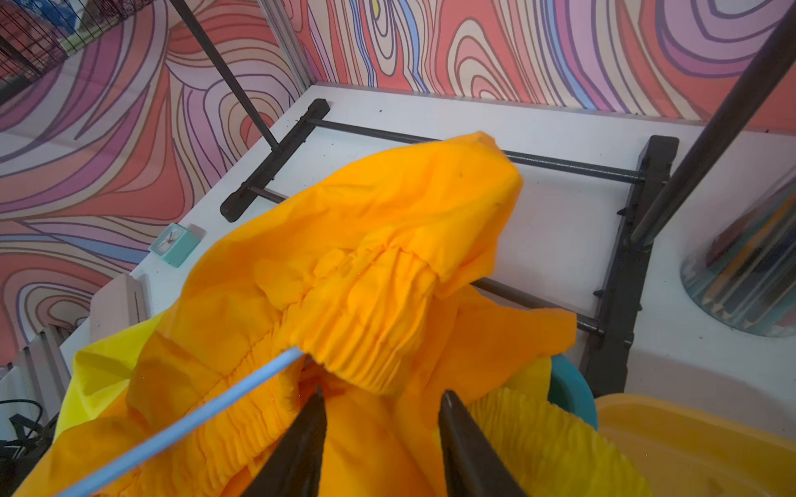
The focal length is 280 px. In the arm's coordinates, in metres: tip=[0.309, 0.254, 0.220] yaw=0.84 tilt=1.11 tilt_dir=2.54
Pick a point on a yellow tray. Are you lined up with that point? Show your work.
Yellow tray: pixel (697, 454)
Spot straight below the gripper: (440, 444)
Error right in the picture ≈ 0.187 m
Error up in the picture ≈ -0.007 m
Picture right, in the arm's axes = (cos(yaw), sin(yaw)) = (cos(0.84), sin(0.84)) = (0.667, 0.745)
Picture up, in the arm's axes = (-sin(yaw), cos(yaw)) = (-0.745, 0.667)
Move = error right × picture right + error up × picture up = 0.187 × (0.667, 0.745) + (-0.007) × (-0.745, 0.667) = (0.130, 0.135) m
New position = tip + move = (0.309, 0.254) + (0.130, 0.135) = (0.439, 0.389) m
Length of the move = √(0.130² + 0.135²) = 0.187 m
Lined up (within 0.02 m)? 0.187 ≥ 0.02, so no
